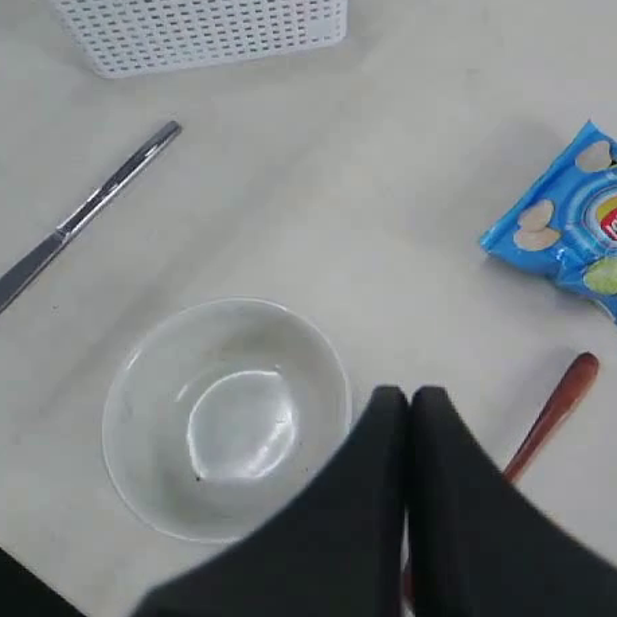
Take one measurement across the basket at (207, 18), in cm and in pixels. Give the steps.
Physical size ~ 19.4 cm
Opposite edges: (65, 24), (346, 24)
Size in the image = 346 - 65 = 281 px
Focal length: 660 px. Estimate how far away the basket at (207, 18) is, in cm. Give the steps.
Distance from the camera = focal length * physical size / size in the image = 660 * 19.4 / 281 = 45.6 cm
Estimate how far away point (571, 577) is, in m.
0.06
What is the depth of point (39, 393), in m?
0.40
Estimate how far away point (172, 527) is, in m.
0.32
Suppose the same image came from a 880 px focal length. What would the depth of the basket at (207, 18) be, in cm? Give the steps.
Distance from the camera = focal length * physical size / size in the image = 880 * 19.4 / 281 = 60.8 cm
